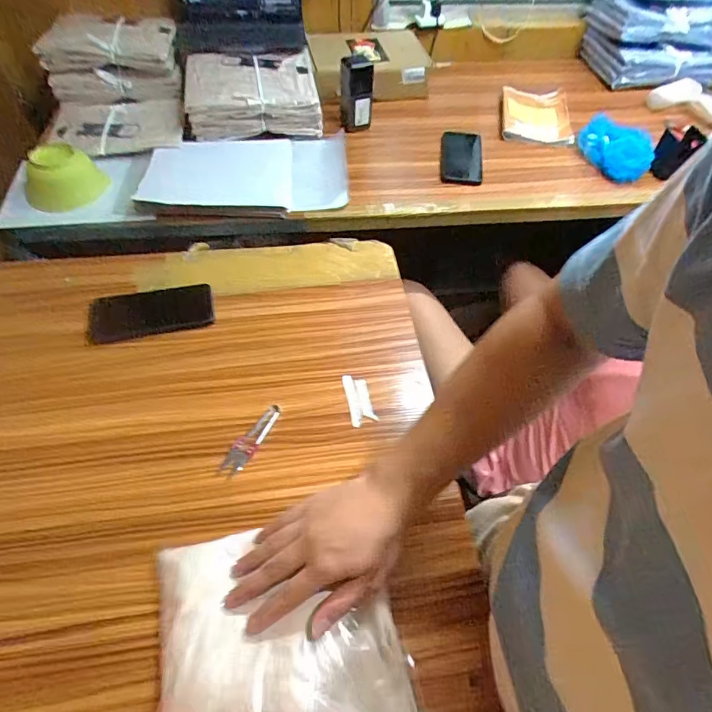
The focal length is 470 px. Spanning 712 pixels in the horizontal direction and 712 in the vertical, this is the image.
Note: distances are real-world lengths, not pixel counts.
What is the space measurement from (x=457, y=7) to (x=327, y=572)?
1296 mm

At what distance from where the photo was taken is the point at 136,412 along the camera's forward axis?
0.573 metres

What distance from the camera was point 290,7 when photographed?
98.1 centimetres

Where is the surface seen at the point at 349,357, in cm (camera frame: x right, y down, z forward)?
(-0.9, 0.2, 63.9)

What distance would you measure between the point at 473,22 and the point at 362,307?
0.937 metres

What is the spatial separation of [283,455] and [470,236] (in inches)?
23.53

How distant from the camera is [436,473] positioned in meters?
0.421

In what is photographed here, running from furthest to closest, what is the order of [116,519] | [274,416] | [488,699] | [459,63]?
[459,63], [274,416], [116,519], [488,699]

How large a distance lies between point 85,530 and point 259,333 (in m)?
0.309

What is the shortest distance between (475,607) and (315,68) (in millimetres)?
1016

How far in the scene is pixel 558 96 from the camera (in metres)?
1.062

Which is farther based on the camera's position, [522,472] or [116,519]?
[522,472]

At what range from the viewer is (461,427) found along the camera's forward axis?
428 millimetres

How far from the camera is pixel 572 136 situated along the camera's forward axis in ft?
3.306

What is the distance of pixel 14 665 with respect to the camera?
419mm

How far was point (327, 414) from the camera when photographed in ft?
1.923

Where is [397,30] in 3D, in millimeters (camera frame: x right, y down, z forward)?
(100, -782, 1126)

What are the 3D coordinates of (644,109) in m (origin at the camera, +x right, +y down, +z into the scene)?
(0.656, -0.560, 1.064)

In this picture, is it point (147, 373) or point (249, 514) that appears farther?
point (147, 373)

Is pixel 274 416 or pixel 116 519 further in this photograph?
pixel 274 416

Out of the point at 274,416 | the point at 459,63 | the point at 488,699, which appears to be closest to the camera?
the point at 488,699

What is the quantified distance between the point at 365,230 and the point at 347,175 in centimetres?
12.1

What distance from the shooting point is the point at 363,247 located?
0.773 meters
